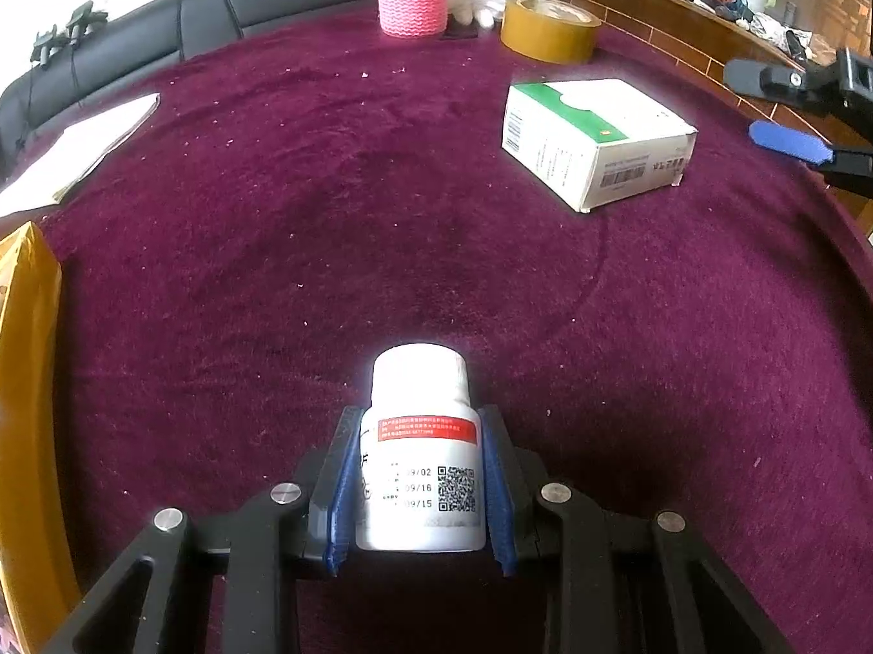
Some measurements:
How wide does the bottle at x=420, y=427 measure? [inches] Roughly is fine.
About 1 inch across.
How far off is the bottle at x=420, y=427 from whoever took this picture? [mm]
Its depth is about 87 millimeters.
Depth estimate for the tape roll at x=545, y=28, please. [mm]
It's 301 millimeters away.
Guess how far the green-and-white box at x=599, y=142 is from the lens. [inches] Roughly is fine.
6 inches or so.
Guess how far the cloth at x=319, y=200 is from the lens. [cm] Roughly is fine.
I'd estimate 19 centimeters.
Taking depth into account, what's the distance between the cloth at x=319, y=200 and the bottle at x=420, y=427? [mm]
Just about 147 millimeters.
